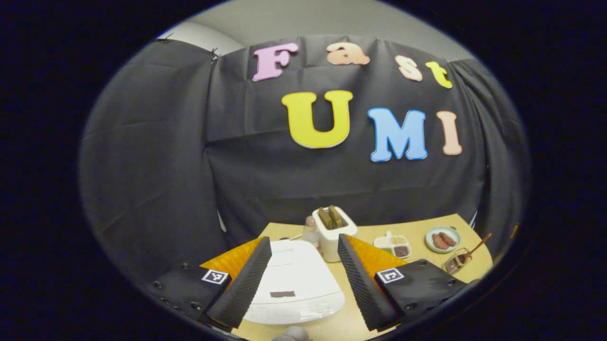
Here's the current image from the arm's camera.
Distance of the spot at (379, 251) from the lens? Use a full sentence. The spot at (379, 251) has a depth from the camera of 101 mm.
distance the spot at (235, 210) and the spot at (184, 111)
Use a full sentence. As the crow flies, the spot at (235, 210) to the spot at (184, 111) is 778 mm.
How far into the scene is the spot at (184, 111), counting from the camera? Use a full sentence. In camera coordinates, the spot at (184, 111) has a depth of 591 mm.
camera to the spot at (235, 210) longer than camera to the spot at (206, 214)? Yes.
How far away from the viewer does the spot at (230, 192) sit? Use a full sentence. The photo places the spot at (230, 192) at a depth of 844 mm.
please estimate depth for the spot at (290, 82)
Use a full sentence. The spot at (290, 82) has a depth from the camera of 652 mm.
